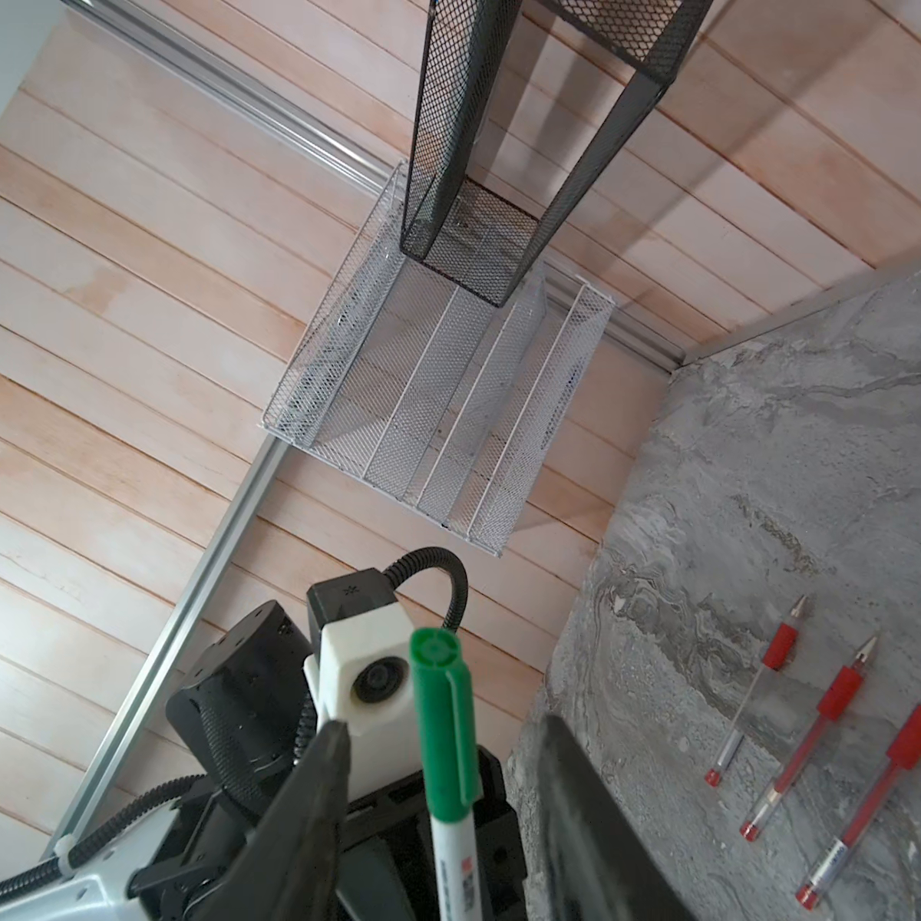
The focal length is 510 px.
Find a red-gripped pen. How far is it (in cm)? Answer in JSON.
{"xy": [840, 692], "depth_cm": 29.7}
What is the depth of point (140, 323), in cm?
67.8
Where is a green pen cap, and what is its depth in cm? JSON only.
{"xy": [452, 800], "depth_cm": 10.0}
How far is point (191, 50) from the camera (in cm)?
68.2
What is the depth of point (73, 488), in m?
0.654
